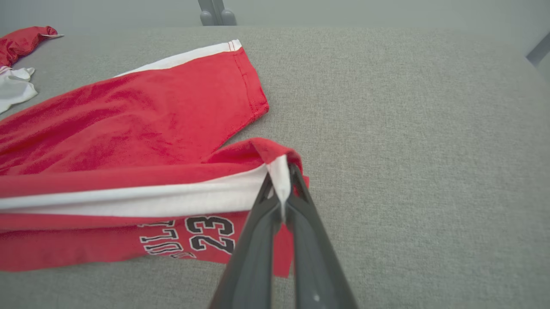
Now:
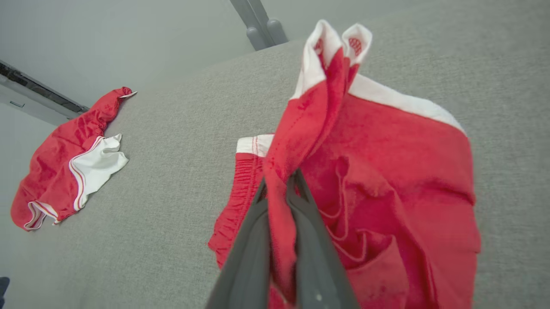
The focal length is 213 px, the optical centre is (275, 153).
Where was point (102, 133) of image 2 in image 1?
[10, 64]
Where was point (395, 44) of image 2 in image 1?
[311, 43]
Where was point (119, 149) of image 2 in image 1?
[29, 81]
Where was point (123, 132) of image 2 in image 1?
[37, 67]
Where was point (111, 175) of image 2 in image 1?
[11, 105]
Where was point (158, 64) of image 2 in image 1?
[96, 20]
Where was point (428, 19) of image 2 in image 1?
[337, 32]
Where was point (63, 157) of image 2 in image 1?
out of view
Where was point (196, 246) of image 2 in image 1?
hidden
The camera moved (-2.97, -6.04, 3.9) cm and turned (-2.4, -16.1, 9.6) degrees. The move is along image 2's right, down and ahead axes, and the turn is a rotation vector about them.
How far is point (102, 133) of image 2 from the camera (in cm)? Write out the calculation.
In image 1: (10, 64)
Lens distortion: too large to triangulate
Depth by eye ≈ 42.2 cm
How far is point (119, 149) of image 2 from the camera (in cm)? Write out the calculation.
In image 1: (29, 81)
Lens distortion: too large to triangulate
Depth by eye ≈ 36.2 cm
